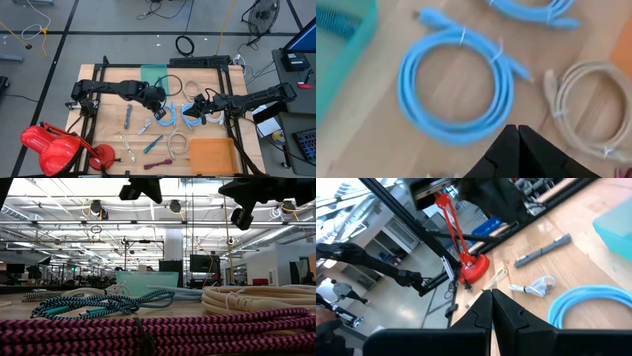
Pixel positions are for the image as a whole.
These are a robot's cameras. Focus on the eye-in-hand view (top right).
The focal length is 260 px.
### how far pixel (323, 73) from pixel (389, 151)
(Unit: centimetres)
The distance separating pixel (323, 73) and pixel (389, 151) is roughly 11.3 cm.

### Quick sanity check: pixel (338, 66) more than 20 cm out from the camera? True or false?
true

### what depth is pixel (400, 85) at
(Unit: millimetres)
Pixel (400, 85) sits 299 mm from the camera.

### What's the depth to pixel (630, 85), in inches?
Relative to the camera, pixel (630, 85) sits at a depth of 13.7 in.

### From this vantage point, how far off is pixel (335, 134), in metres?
The distance between the lens and pixel (335, 134) is 0.291 m.

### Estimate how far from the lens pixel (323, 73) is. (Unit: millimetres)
The distance between the lens and pixel (323, 73) is 293 mm.

